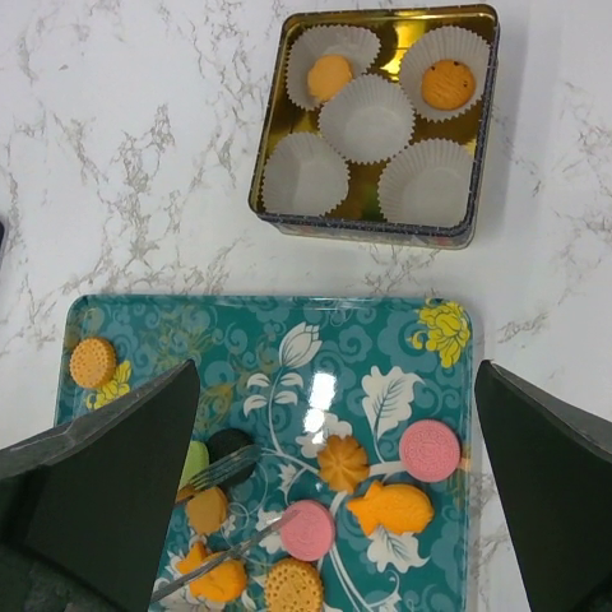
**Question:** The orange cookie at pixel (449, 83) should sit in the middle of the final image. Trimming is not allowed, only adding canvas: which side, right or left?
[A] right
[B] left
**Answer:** A

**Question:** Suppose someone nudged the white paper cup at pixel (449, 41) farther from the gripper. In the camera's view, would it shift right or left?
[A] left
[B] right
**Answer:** B

